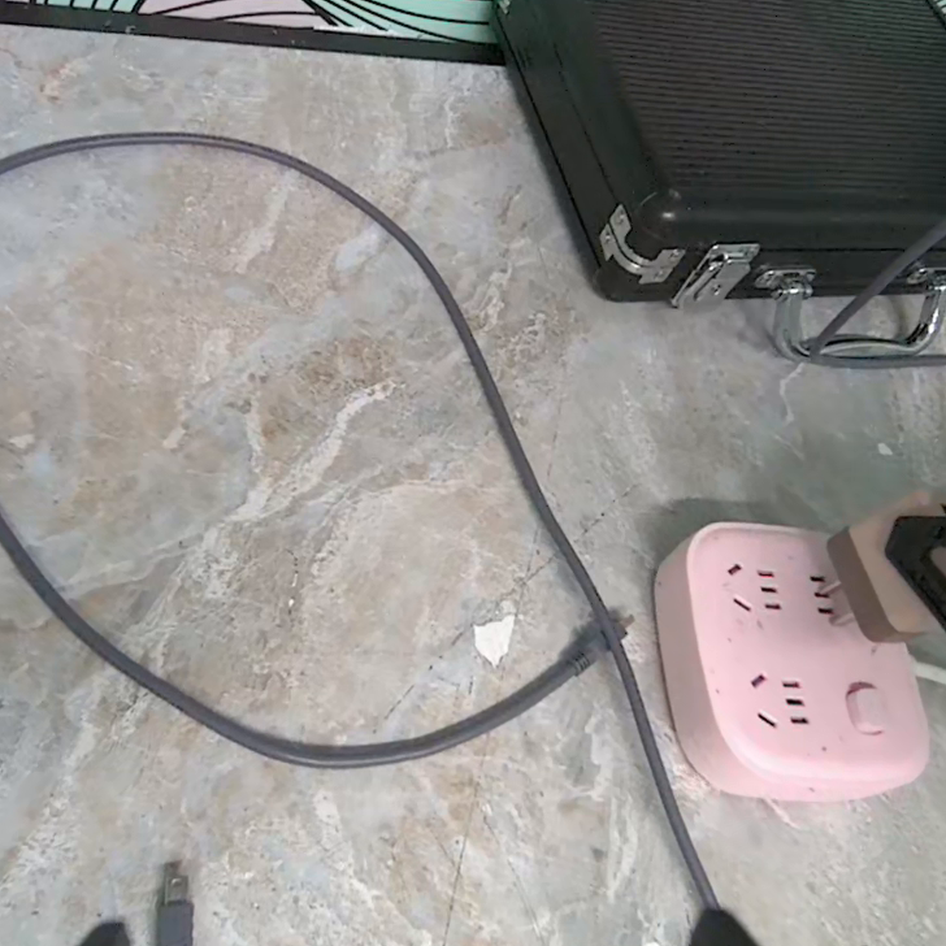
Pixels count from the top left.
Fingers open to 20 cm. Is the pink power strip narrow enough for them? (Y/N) Y
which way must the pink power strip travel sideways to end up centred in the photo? left
